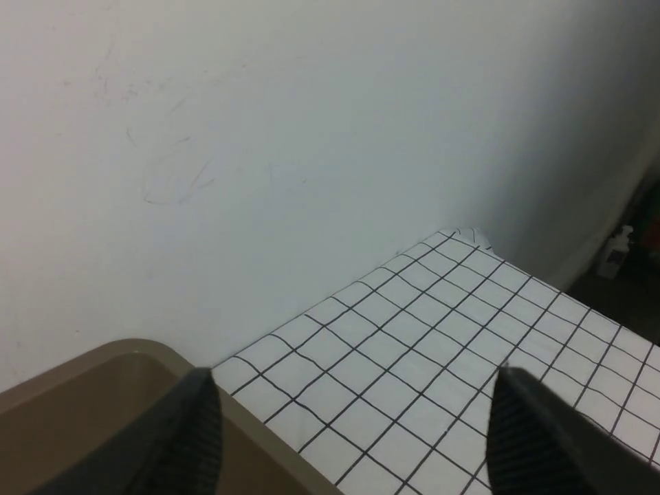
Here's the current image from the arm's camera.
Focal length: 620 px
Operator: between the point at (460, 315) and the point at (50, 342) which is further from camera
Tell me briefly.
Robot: The point at (460, 315) is further away.
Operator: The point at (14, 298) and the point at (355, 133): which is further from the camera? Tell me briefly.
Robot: The farther one is the point at (355, 133).
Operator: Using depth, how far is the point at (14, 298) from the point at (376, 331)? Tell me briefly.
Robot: 16.6in or so.
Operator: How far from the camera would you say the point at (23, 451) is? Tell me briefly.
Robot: Roughly 16.0in.
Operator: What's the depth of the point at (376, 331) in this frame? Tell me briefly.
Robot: Approximately 28.1in.
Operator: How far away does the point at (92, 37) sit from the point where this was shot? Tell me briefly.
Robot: Roughly 12.9in.
